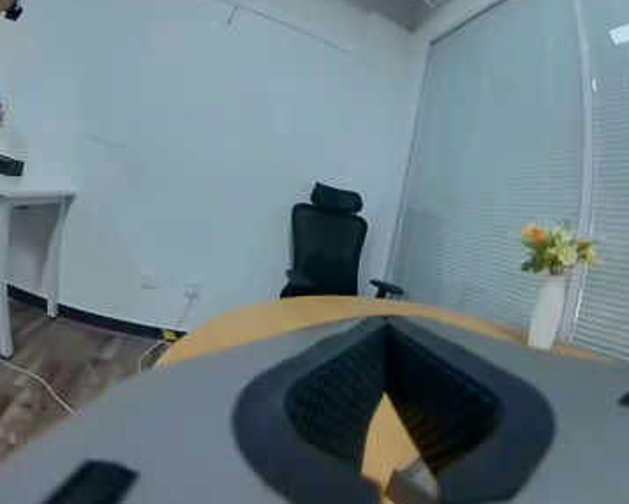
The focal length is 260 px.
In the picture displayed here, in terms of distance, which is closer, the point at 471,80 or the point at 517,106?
the point at 517,106

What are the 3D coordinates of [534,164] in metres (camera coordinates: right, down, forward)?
(0.859, -0.312, 0.774)

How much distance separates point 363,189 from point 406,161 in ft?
1.240

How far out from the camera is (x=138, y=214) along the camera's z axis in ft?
4.899

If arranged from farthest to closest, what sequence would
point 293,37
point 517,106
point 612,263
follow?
point 293,37
point 517,106
point 612,263

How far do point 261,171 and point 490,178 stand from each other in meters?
1.313

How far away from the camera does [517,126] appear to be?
2.754ft

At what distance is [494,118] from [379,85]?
106.5 cm

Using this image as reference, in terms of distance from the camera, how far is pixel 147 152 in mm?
1432

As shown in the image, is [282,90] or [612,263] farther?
[282,90]

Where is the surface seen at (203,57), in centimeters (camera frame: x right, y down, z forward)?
(-76.1, -114.1, 137.5)

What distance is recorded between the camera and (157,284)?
1627 mm

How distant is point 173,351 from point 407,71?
2.207 meters

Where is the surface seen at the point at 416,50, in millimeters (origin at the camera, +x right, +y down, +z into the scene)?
(739, -1569, 1576)

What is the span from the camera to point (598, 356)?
0.508 m

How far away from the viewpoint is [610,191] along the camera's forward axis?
1.646 ft

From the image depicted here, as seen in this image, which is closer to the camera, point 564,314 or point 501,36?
point 564,314

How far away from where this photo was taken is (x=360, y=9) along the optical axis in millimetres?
1530

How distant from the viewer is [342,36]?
1.551 meters

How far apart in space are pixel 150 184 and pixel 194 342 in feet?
4.496

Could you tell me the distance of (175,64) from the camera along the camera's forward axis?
134.4cm

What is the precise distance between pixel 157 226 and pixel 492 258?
177.0 cm

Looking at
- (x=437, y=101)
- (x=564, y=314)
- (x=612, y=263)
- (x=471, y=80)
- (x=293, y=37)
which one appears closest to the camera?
(x=612, y=263)
